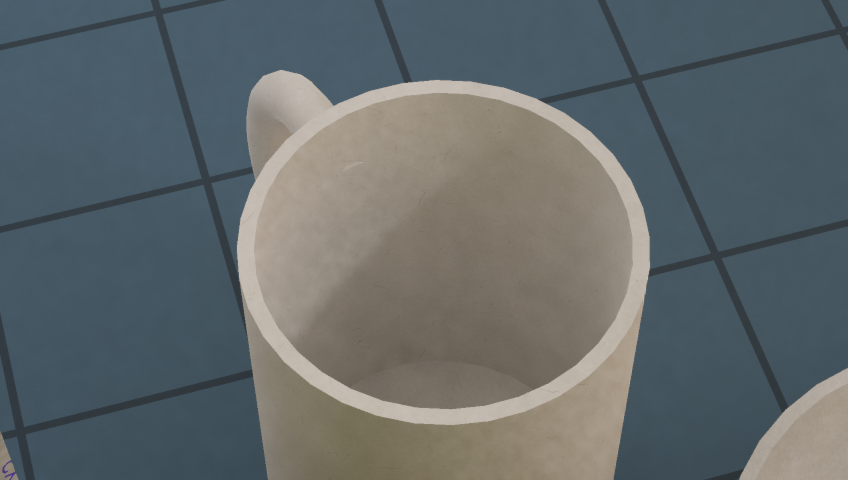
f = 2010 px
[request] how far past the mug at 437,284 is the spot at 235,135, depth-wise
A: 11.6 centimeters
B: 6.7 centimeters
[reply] B
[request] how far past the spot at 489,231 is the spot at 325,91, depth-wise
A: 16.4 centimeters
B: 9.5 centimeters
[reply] B
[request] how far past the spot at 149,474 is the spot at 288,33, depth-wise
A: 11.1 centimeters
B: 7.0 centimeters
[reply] B
